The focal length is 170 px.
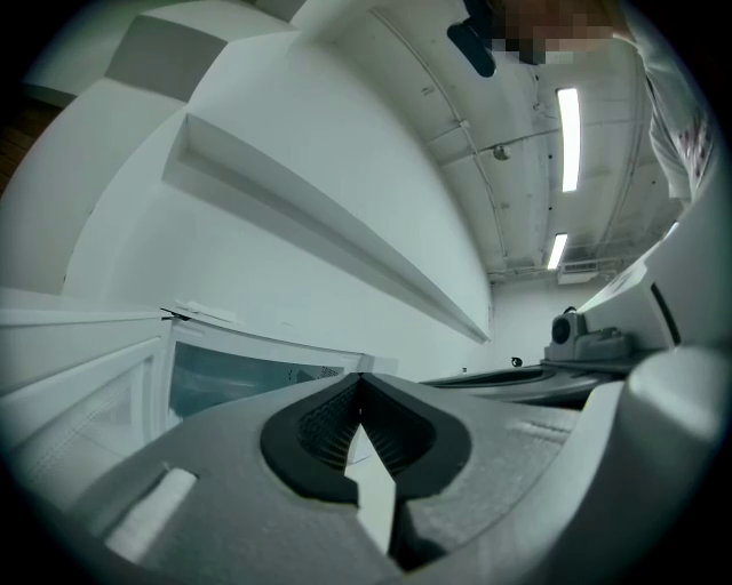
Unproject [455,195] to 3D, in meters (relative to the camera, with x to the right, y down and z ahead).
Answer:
(1.322, -1.319, 2.066)

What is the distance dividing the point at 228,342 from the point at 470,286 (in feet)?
7.889

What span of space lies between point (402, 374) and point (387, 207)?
100.4 cm

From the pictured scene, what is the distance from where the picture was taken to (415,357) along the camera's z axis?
1.187 metres

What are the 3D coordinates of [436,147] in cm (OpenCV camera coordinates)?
(82.5, -156.6, 149.2)

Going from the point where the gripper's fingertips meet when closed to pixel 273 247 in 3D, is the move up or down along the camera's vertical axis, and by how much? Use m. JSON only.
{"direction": "up", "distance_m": 0.204}

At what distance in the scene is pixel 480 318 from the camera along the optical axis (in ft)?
8.186

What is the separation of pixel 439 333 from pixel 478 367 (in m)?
2.624

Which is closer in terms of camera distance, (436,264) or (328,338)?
(328,338)

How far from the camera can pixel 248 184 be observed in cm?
49.6

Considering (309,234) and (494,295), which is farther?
(494,295)

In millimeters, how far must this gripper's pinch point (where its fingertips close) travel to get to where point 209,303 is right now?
537

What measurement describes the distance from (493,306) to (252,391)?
196.53 inches

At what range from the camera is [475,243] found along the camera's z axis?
8.762ft

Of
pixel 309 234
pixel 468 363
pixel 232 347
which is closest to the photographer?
pixel 232 347

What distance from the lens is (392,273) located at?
3.466 feet

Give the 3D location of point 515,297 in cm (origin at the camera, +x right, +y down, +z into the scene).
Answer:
(378.0, 19.0, 341.6)

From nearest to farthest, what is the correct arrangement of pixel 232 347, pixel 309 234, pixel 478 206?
1. pixel 232 347
2. pixel 309 234
3. pixel 478 206

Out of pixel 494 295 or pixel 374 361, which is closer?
pixel 374 361

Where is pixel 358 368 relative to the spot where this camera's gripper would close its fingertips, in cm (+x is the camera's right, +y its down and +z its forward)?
(-1.4, 11.3, 23.7)

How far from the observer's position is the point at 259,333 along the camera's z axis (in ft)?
0.718

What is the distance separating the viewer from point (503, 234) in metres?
2.597

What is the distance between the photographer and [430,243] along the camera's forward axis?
3.760 feet

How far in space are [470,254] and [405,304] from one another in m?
1.782

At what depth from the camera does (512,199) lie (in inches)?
75.33

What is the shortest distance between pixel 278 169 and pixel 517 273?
16.287ft

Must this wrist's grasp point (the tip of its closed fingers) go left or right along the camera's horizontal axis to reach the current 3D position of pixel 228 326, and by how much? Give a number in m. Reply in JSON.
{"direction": "left", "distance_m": 0.181}
